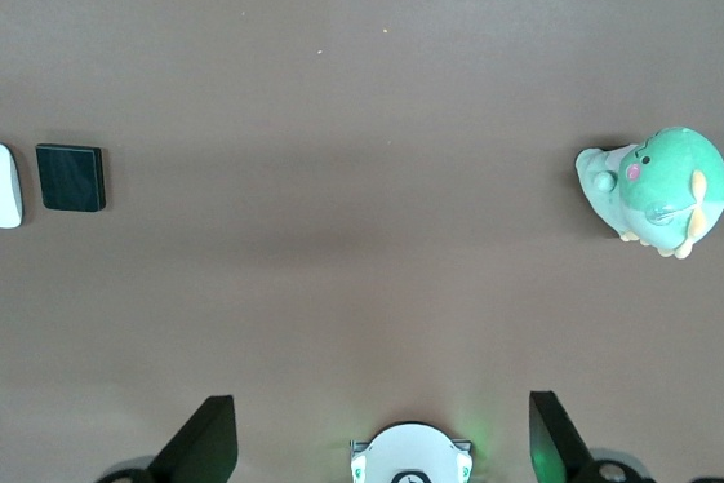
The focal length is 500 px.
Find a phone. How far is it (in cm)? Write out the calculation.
Position in the image: (70, 177)
Endpoints: (70, 145), (70, 211)
Apparent size = 211 − 145 = 66 px
Physical size ≈ 8.6 cm
Distance = focal length × physical size ÷ apparent size = 500 × 8.6 ÷ 66 = 65.2 cm
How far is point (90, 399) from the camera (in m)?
0.75
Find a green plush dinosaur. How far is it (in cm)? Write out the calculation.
Position in the image: (660, 189)
Endpoints: (644, 140), (673, 255)
Apparent size = √((673 − 644)² + (255 − 140)²) = 119 px
Physical size ≈ 12.3 cm
Distance = focal length × physical size ÷ apparent size = 500 × 12.3 ÷ 119 = 51.7 cm
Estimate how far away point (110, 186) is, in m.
0.65
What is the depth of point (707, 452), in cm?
79.3
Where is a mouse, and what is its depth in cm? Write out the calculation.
Position in the image: (8, 185)
Endpoints: (11, 154), (11, 227)
Apparent size = 227 − 154 = 73 px
Physical size ≈ 9.8 cm
Distance = focal length × physical size ÷ apparent size = 500 × 9.8 ÷ 73 = 67.1 cm
